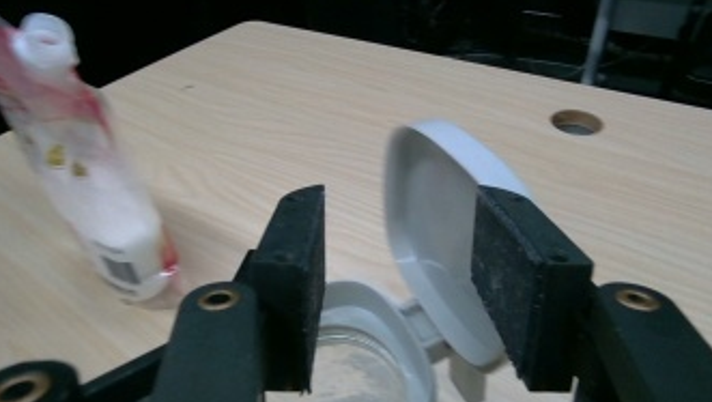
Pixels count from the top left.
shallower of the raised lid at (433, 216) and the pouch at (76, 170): The raised lid
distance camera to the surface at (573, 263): 6.9 centimeters
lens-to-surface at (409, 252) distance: 19.1 centimeters
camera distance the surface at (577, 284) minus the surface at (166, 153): -40.5 centimeters
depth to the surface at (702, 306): 29.6 centimeters
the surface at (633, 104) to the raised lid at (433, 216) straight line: 41.9 centimeters
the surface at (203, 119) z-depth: 52.2 centimeters
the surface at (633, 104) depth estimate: 48.3 centimeters
